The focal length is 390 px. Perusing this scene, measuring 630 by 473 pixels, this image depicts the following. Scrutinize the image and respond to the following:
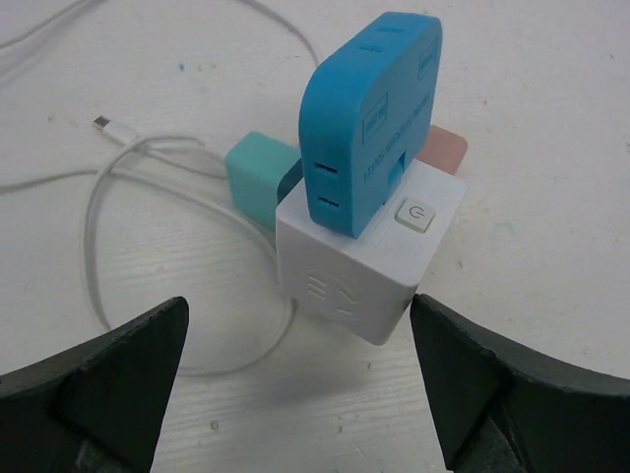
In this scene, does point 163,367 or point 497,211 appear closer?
point 163,367

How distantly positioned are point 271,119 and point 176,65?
0.211ft

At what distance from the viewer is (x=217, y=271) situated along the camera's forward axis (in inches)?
8.17

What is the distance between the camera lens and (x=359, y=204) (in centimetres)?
11.8

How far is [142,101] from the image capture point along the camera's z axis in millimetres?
218

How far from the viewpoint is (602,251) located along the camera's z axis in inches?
9.19

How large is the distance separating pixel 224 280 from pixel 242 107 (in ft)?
0.330

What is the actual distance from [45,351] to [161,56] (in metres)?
0.173

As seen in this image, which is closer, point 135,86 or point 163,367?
point 163,367

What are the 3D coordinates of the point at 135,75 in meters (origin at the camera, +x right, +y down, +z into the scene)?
(-0.108, -0.095, 0.220)

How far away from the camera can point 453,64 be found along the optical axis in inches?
9.58

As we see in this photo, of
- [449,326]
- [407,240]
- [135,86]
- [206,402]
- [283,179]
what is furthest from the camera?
[135,86]

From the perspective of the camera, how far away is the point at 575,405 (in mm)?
54

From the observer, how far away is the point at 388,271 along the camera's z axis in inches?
4.96

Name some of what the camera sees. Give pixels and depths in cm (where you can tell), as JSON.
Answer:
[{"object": "pink plug", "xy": [445, 150]}, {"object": "socket", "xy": [358, 271], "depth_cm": 13.1}, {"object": "blue plug", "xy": [371, 122], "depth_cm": 10.3}, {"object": "white cable", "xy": [89, 246]}, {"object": "mint plug", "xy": [258, 177], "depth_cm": 16.9}]

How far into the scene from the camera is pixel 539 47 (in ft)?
0.828

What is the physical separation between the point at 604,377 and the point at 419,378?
0.148 m

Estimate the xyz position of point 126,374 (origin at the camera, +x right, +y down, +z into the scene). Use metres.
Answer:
(-0.052, 0.036, 0.101)
